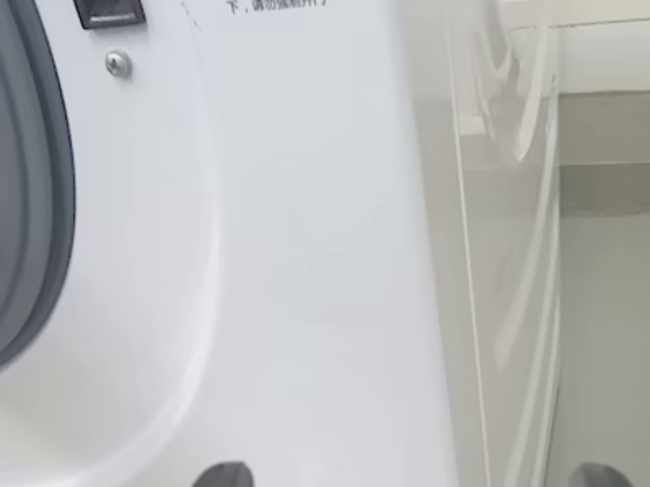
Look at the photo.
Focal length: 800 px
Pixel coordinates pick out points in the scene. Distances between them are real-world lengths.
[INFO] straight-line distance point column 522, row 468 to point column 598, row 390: 11.3 in
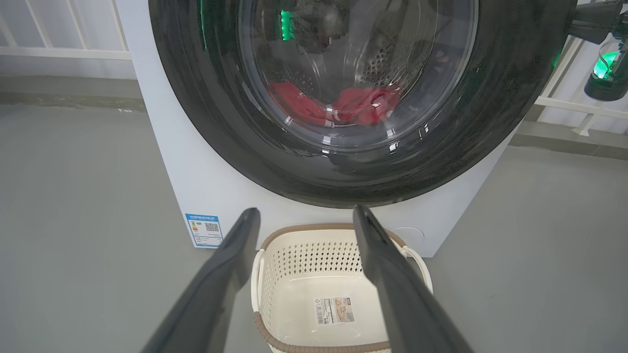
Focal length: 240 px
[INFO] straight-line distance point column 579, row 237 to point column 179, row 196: 41.8 in
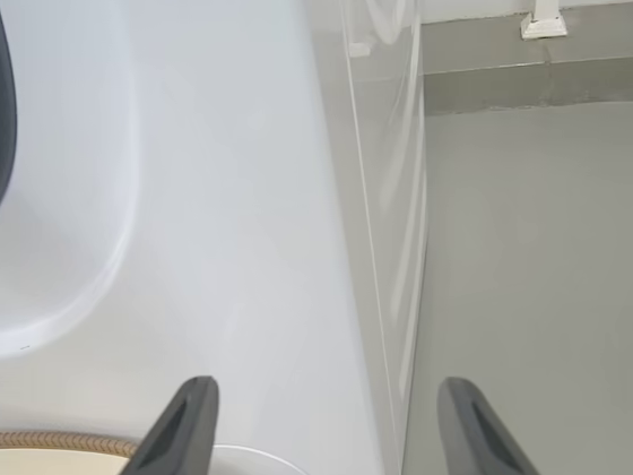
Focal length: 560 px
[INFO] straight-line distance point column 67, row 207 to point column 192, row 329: 3.4 in
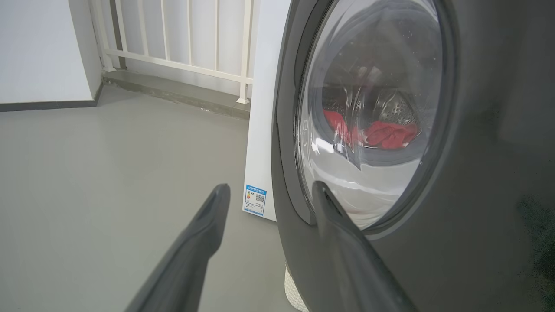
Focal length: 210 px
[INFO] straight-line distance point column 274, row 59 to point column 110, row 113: 45.5 in
